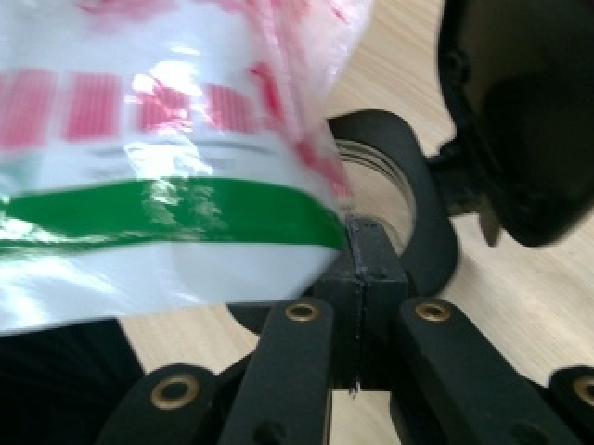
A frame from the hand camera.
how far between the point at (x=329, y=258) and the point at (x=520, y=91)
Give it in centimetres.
6 centimetres.
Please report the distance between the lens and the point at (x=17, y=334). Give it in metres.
0.32 metres.
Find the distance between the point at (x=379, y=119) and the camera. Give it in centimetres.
14 centimetres.
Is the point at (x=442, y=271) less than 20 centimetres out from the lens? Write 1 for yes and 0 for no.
1
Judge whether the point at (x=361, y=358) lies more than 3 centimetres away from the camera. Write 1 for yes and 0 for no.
1
